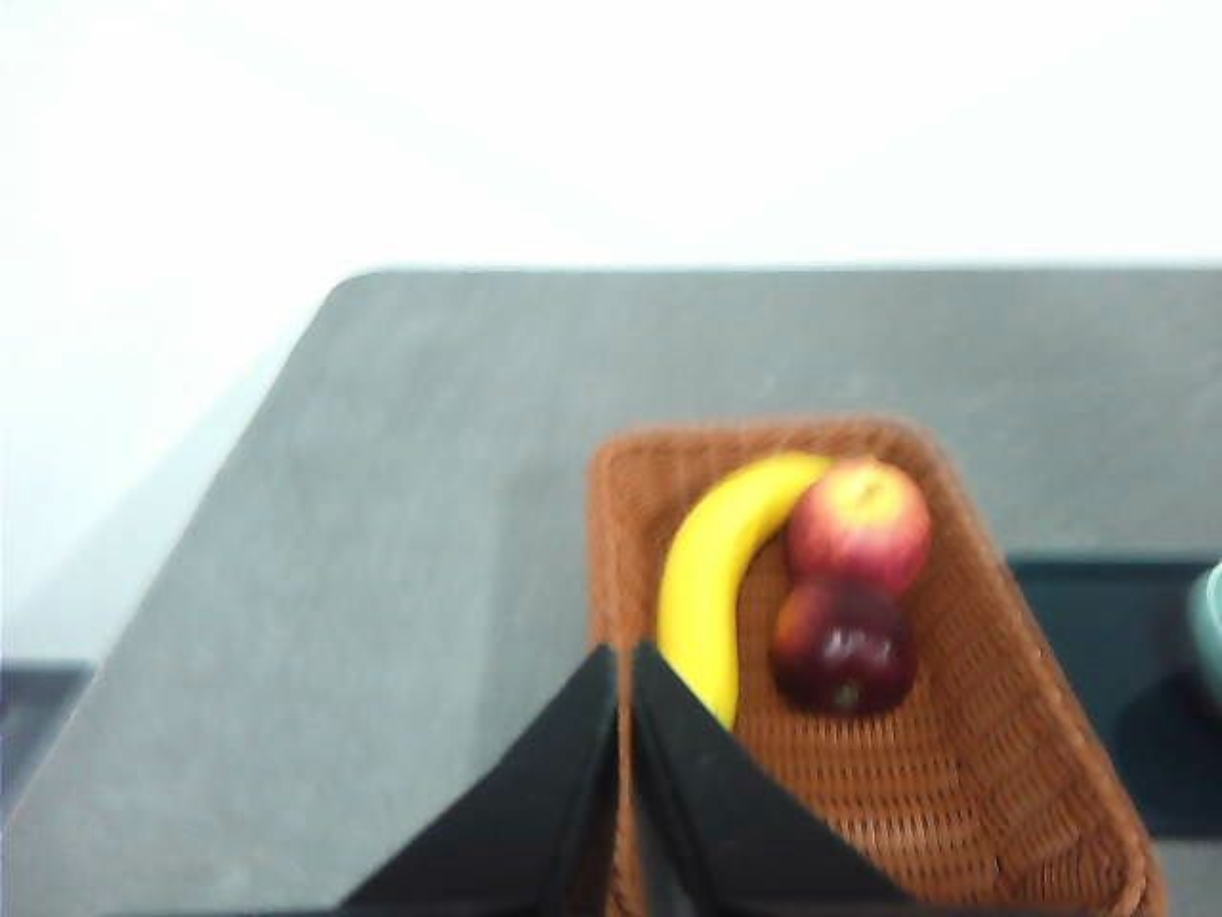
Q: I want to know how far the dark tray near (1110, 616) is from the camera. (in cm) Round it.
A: It's about 46 cm away.
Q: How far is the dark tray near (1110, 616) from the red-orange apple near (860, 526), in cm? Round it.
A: Estimated: 16 cm.
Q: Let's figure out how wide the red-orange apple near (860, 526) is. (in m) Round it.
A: Probably around 0.07 m.
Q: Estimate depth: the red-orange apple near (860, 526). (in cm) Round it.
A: It's about 42 cm away.
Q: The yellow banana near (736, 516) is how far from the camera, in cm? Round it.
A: Estimated at 46 cm.
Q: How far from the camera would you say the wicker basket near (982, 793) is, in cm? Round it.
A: Depth: 38 cm.
